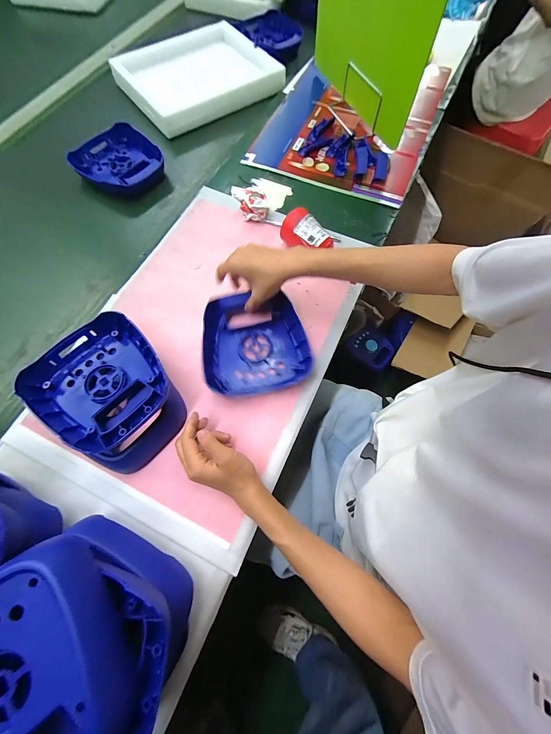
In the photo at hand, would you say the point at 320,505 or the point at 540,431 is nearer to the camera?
the point at 540,431

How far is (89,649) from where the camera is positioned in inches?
9.03

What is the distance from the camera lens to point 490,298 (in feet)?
1.03

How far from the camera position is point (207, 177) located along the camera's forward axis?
643mm

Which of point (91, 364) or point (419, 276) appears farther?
point (91, 364)

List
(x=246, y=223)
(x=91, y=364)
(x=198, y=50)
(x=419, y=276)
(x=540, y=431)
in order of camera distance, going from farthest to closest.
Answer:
(x=198, y=50)
(x=246, y=223)
(x=91, y=364)
(x=419, y=276)
(x=540, y=431)

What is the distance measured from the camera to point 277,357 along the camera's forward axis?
47.1cm

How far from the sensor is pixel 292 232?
1.699 feet

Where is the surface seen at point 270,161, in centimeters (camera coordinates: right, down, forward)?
(-1.1, -48.1, 66.1)

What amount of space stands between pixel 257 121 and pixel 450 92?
53.8cm

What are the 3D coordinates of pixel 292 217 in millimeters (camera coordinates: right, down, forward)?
(30, -273, 515)

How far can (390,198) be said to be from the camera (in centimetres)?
61.7

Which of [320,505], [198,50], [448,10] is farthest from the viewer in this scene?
[448,10]

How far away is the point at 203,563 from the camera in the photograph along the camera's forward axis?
0.37 metres

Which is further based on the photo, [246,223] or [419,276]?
[246,223]

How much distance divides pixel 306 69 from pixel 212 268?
67.1cm

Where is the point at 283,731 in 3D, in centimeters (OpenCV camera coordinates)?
(2.7, 115.1, 89.1)

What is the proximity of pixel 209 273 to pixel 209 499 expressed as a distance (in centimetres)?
39.9

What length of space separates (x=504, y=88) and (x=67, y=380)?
172.5cm

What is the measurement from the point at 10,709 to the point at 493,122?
194.6 centimetres

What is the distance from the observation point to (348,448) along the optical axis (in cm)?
57.6

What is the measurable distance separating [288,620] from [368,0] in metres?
1.82

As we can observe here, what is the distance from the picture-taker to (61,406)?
0.40 metres
